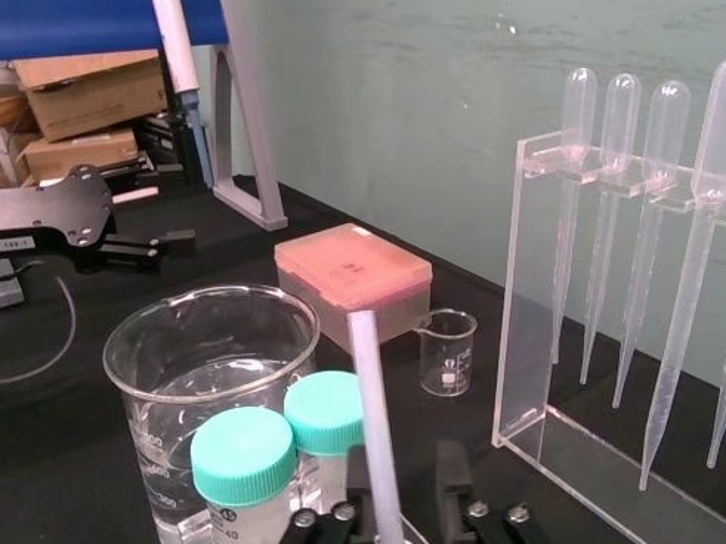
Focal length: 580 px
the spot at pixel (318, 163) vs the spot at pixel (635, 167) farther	spot at pixel (318, 163)
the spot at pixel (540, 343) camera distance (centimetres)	33
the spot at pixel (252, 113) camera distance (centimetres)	63
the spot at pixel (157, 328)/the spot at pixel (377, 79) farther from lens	spot at pixel (377, 79)
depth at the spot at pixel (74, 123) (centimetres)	173
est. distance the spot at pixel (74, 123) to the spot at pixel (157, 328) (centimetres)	170
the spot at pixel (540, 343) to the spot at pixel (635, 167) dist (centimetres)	12
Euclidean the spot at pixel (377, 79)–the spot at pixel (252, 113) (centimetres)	44
